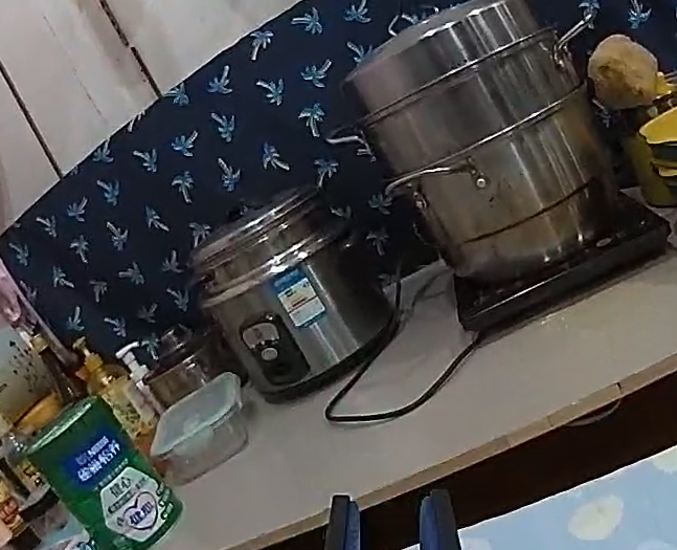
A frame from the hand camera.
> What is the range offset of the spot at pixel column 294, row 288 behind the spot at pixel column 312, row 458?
15.3 cm
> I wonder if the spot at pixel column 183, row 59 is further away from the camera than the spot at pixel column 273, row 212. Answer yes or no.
yes
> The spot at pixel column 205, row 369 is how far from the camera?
110.6 cm
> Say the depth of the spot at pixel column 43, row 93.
126.0 cm
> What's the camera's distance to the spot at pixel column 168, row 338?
116.8 cm
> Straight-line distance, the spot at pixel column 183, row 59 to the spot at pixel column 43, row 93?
33.2 cm
